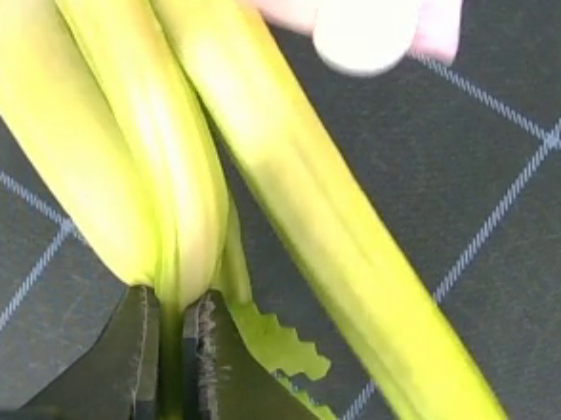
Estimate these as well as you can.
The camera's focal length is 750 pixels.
1. Is the gap between the camera and the spot at pixel column 168, row 130 smaller than 20cm?
Yes
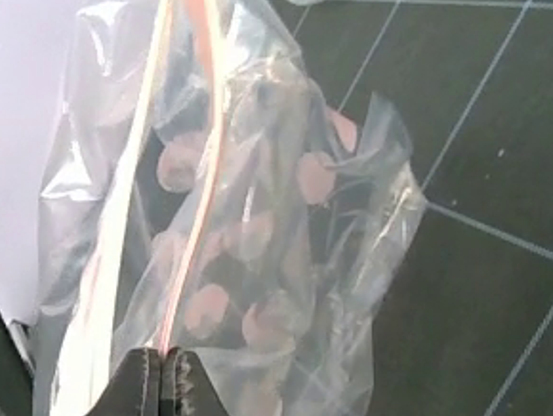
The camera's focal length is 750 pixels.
2. Is the gap between the camera and the spot at pixel column 466, row 33 smaller than 90cm?
Yes
